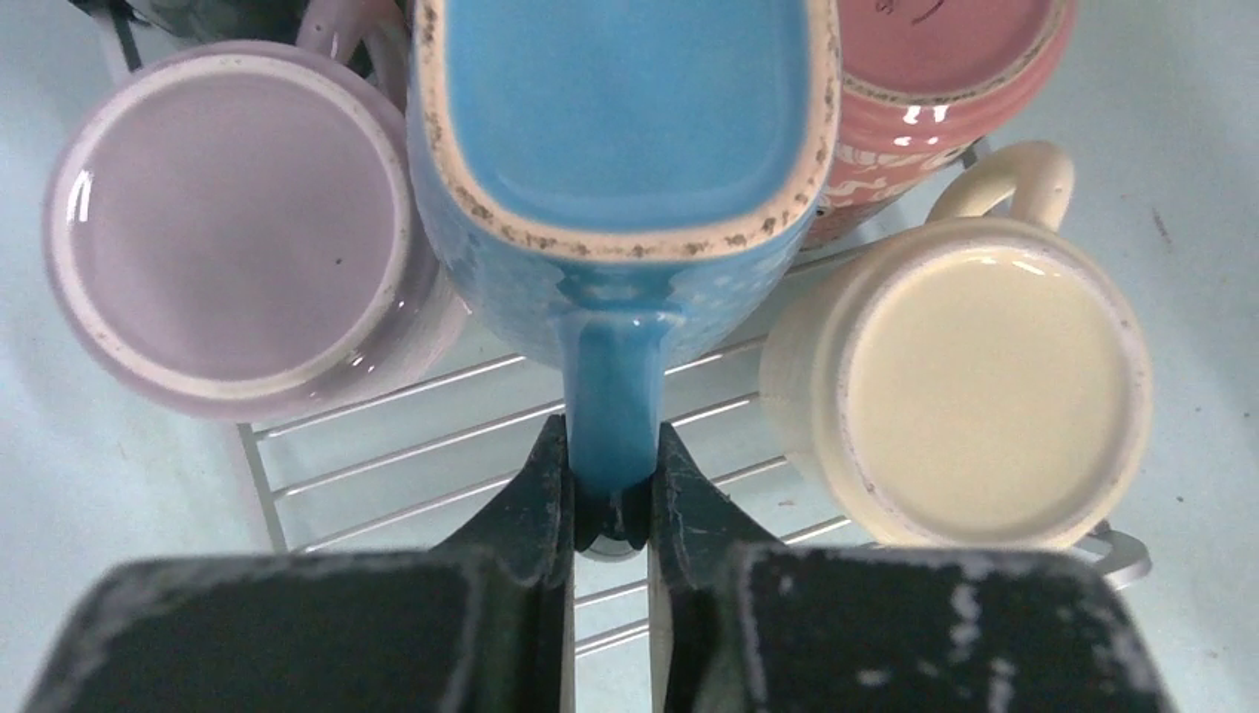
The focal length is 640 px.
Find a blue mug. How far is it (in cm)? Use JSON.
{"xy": [622, 122], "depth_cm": 7.3}
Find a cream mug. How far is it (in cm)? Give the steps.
Position in the image: (955, 363)
Edges: (879, 243), (1093, 524)
Apparent span = √((1093 − 879)² + (524 − 243)²) = 353 px
Physical span ≈ 9.9 cm
Distance = focal length × physical span ÷ apparent span = 640 × 9.9 ÷ 353 = 17.9 cm
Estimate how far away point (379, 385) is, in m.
0.171
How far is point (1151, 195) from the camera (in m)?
0.315
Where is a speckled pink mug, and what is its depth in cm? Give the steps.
Position in the image: (256, 293)
Edges: (204, 47), (283, 414)
Apparent span = √((283 − 204)² + (414 − 47)²) = 375 px
Physical span ≈ 9.7 cm
Distance = focal length × physical span ÷ apparent span = 640 × 9.7 ÷ 375 = 16.6 cm
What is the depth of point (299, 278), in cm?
16.7
